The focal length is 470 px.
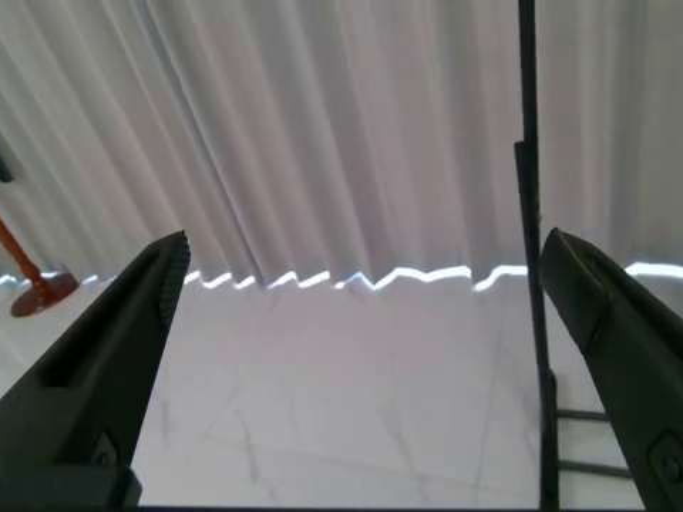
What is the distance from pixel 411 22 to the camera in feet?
4.238

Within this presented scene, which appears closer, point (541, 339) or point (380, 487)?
point (541, 339)

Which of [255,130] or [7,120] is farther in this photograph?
[7,120]

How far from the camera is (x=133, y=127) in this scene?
5.934ft

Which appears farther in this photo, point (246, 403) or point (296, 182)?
point (296, 182)

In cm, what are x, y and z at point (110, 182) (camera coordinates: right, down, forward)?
(-104.6, -33.1, 205.4)

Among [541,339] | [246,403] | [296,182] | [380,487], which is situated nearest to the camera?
[541,339]

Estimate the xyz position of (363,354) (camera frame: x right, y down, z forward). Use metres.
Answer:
(0.072, 0.327, 1.530)

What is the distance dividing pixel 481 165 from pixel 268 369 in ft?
3.226

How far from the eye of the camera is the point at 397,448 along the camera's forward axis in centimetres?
120.2

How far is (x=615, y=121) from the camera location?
4.258ft

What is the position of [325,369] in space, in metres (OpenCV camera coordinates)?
(-0.054, 0.372, 1.516)

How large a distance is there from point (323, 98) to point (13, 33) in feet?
4.268

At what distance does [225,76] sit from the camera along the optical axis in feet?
5.030

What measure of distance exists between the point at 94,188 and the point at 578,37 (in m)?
2.003

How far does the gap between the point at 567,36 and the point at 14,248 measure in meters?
2.773

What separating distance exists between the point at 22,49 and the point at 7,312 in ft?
4.804

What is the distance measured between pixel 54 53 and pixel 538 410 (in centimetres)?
207.8

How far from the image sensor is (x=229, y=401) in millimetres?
1496

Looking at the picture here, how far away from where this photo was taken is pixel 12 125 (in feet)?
6.683

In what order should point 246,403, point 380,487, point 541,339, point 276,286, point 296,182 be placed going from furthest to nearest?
point 276,286, point 296,182, point 246,403, point 380,487, point 541,339

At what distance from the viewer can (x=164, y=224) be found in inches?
81.76

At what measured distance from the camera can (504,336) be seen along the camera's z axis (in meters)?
1.443
